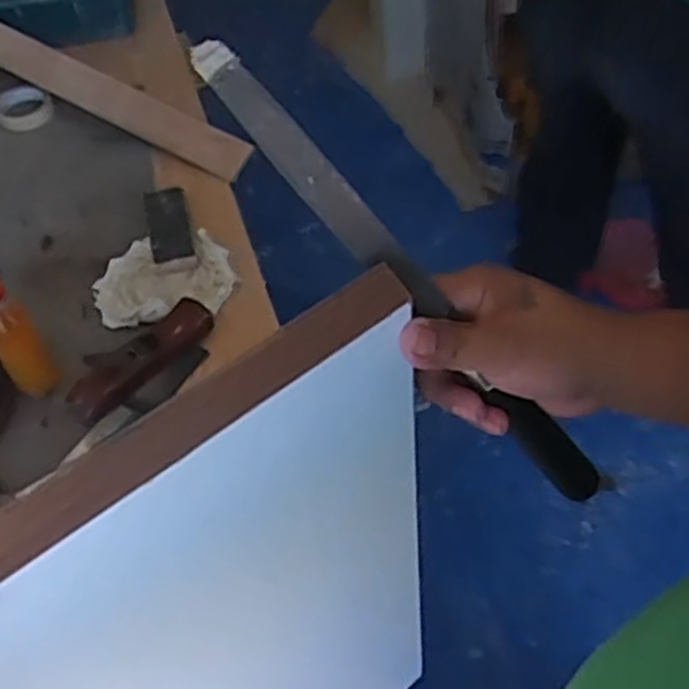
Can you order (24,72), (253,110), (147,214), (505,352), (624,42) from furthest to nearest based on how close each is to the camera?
(24,72) → (147,214) → (624,42) → (505,352) → (253,110)

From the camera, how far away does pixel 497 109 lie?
1790 mm

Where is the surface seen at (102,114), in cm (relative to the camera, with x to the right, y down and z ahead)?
(-38.7, -37.0, 135.1)

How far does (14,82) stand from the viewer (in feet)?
4.626

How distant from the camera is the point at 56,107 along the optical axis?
1400 mm

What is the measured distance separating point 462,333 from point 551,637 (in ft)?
3.794

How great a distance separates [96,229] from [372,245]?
92.5cm

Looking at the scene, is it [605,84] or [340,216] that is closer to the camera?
[340,216]

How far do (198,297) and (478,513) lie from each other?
659 millimetres

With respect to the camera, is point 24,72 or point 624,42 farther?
point 24,72

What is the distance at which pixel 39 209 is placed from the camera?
1279 mm

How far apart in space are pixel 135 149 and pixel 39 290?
287 millimetres

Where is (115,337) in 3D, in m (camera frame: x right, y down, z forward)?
(-0.291, -0.011, 1.102)

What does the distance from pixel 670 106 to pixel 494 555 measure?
2.591ft

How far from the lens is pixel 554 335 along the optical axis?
16.11 inches

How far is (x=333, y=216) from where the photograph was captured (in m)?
0.385

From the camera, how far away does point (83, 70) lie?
1.395 metres

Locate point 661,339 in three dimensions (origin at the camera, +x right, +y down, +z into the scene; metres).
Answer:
(0.160, -0.003, 0.417)

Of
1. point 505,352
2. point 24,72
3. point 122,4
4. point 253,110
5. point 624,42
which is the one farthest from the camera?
point 122,4

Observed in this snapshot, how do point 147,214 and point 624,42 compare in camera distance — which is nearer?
point 624,42

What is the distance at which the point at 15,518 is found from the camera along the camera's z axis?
328 millimetres

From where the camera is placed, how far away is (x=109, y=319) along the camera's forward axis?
1.121m

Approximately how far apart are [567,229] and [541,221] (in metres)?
0.061
